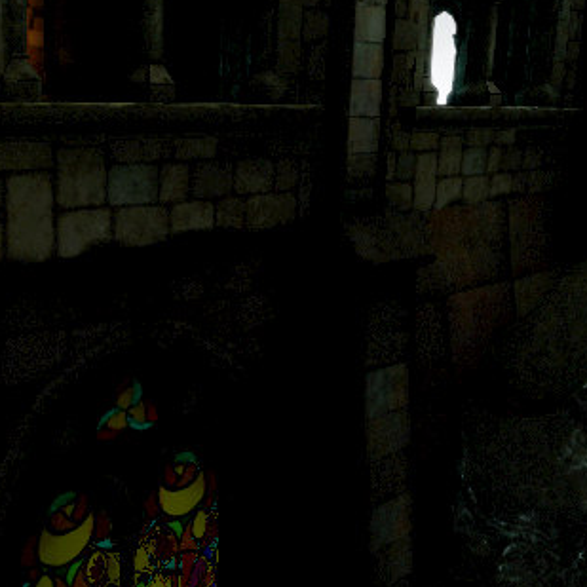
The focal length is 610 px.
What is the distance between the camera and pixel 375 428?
5328 millimetres

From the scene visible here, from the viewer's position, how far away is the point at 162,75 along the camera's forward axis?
12.4 ft

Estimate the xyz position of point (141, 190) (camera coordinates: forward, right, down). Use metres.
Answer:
(3.92, -1.02, -0.70)

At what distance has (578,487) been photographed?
18.3 feet

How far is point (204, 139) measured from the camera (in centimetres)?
415

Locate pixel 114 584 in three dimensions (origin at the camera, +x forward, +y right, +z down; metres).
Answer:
(8.41, -2.41, 3.70)

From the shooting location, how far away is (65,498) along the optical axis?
32.1 ft

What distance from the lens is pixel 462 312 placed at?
21.6 ft

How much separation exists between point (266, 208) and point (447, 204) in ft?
7.56

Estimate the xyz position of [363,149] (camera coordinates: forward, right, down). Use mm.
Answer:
(5045, 547, -1211)

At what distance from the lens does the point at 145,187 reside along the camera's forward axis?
3.93 metres

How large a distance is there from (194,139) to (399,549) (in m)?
3.84

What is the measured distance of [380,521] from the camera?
554 centimetres

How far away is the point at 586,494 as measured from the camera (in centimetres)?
554
